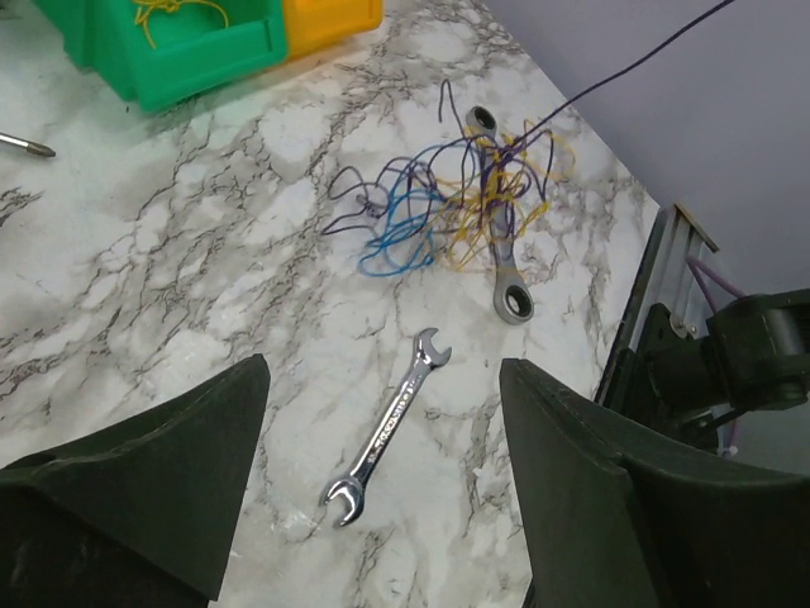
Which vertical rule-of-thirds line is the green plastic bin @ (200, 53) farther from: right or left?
Right
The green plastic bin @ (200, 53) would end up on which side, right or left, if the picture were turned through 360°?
Left
